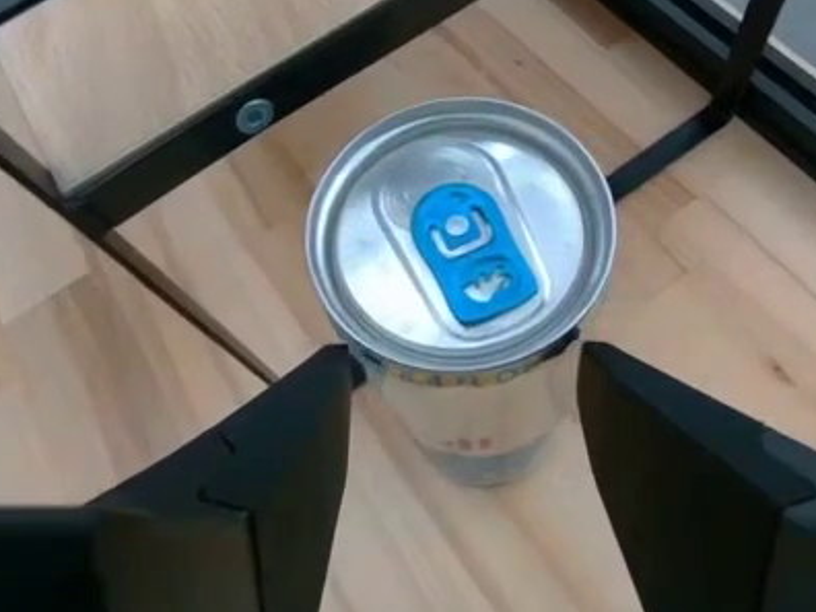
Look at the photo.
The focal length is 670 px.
Counting only the direction the gripper points, the can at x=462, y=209 is ahead of the jaw tips by 0.011 m.
